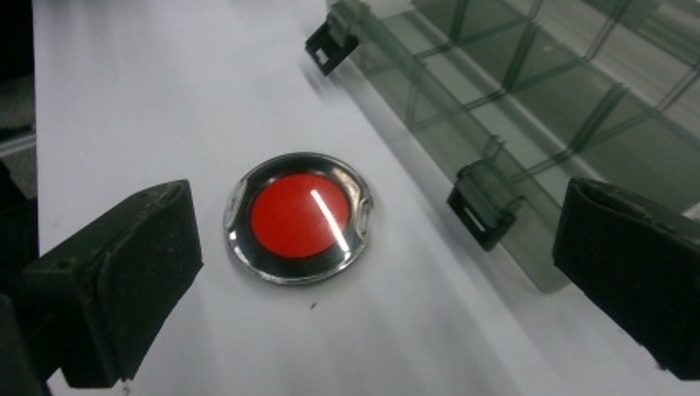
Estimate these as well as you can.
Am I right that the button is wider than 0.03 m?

yes

